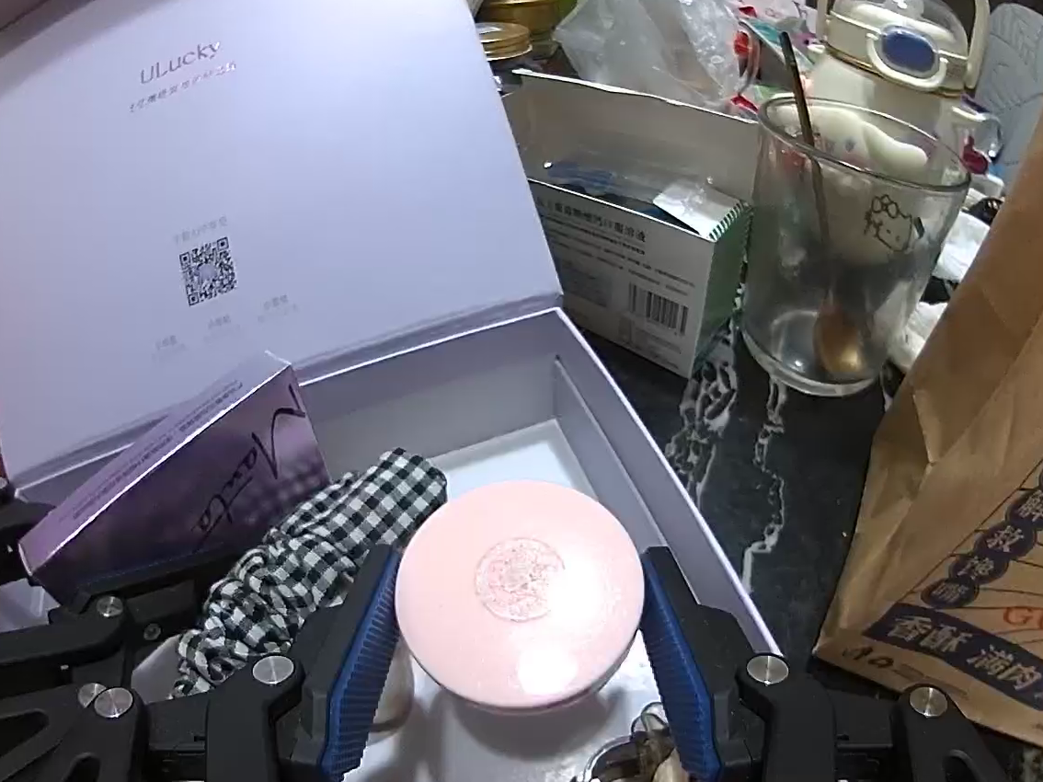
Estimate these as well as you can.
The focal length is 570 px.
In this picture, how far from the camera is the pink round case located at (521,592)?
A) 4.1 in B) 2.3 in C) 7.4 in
A) 4.1 in
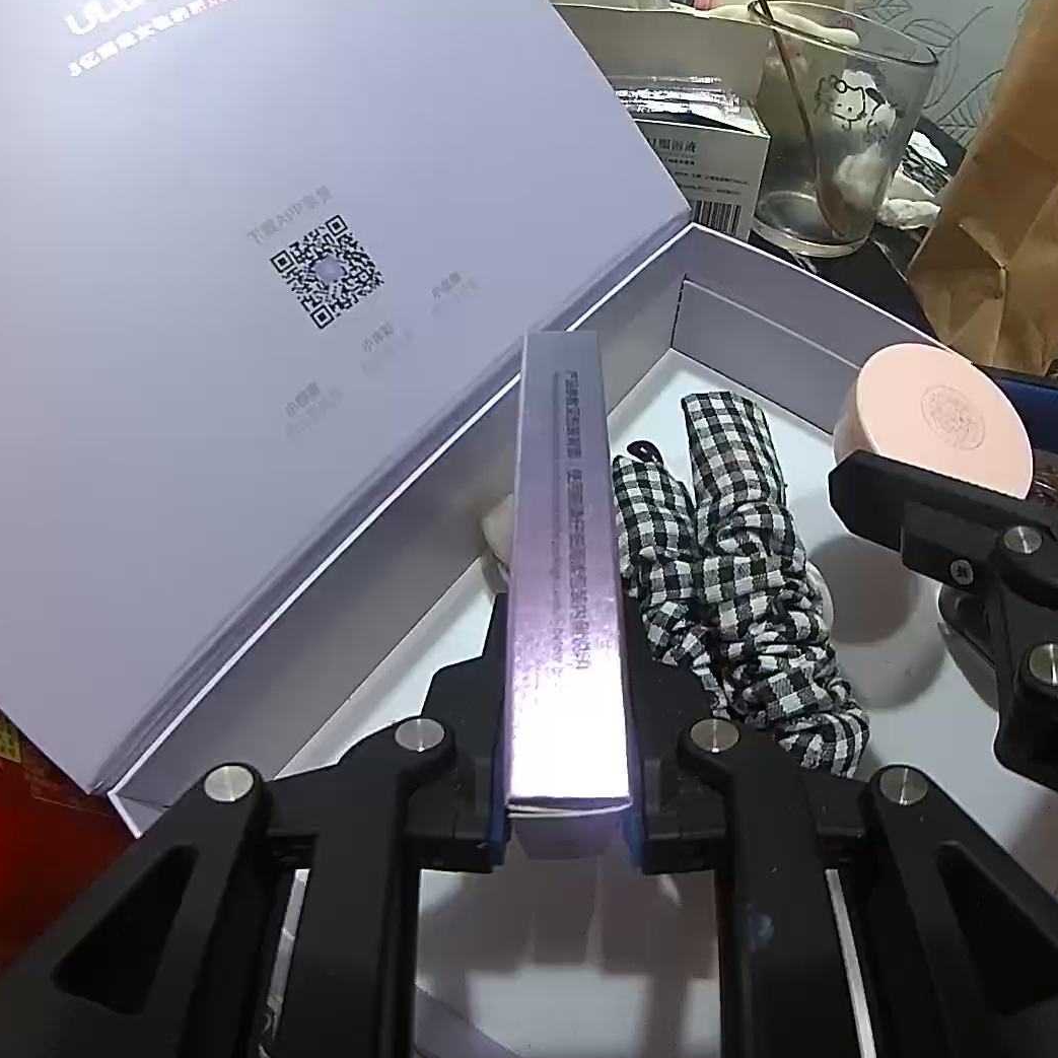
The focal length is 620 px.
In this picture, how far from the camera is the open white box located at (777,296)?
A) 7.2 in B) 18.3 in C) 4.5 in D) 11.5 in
A) 7.2 in
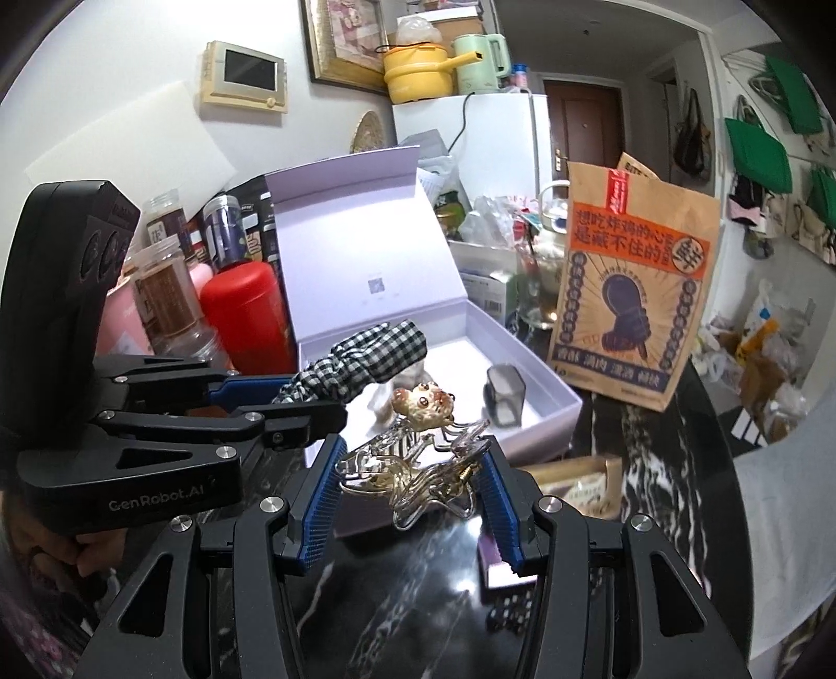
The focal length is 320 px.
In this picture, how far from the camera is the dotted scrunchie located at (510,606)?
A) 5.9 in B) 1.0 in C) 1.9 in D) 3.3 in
A) 5.9 in
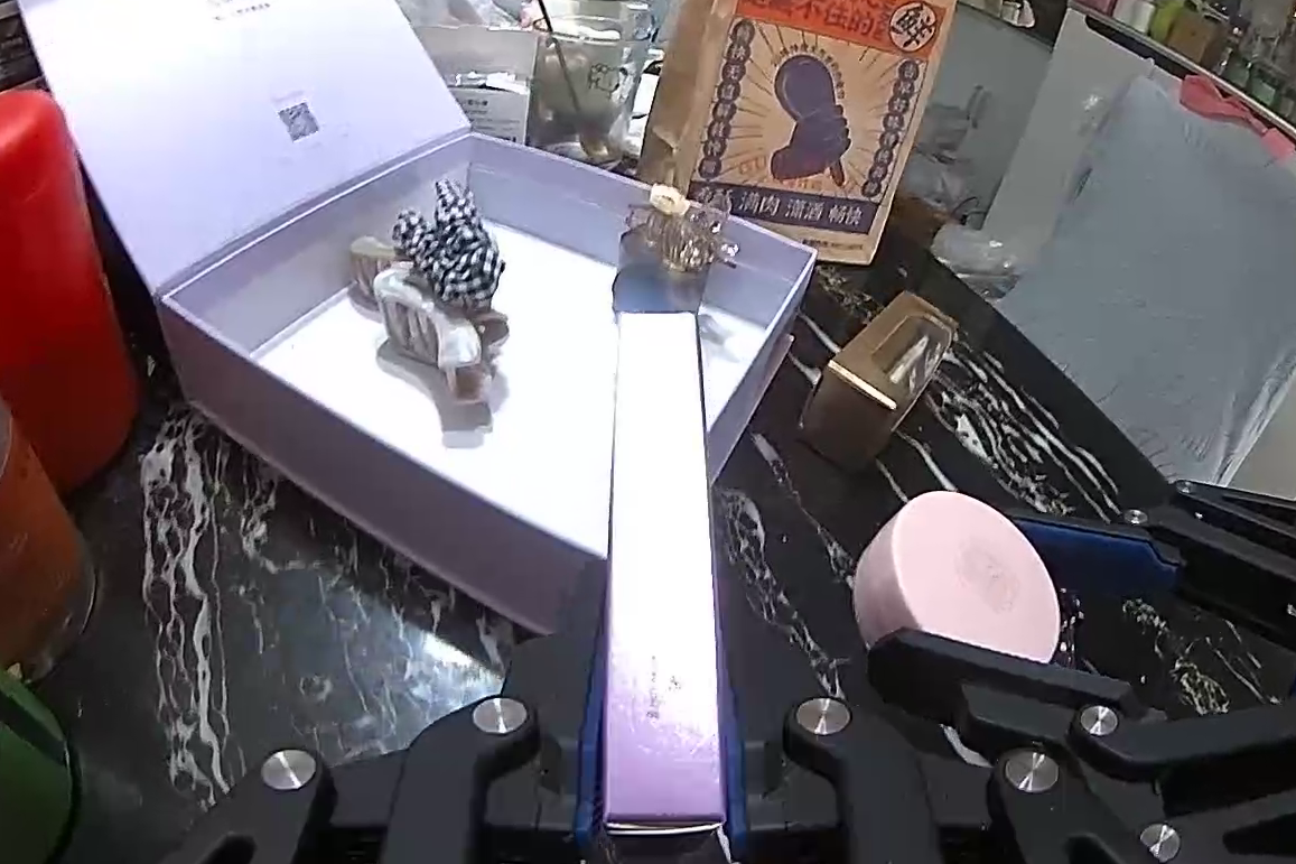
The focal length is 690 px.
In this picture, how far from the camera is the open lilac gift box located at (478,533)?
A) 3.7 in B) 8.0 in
B) 8.0 in
